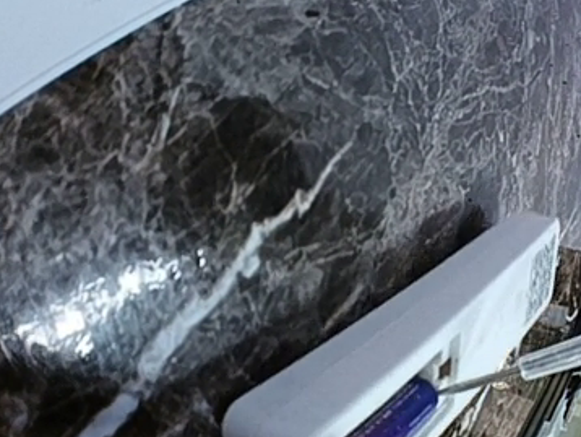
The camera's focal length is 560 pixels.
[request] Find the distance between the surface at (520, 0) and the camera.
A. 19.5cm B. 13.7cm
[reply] A. 19.5cm
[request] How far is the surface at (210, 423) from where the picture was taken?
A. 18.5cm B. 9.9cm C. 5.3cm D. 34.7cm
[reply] B. 9.9cm
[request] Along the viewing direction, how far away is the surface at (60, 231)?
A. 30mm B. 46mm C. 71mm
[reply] C. 71mm
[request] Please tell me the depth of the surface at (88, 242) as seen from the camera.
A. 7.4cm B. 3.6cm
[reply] A. 7.4cm
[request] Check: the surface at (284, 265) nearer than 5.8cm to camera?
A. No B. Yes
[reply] A. No
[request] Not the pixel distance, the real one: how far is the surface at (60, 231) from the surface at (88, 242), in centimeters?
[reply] 0.5cm
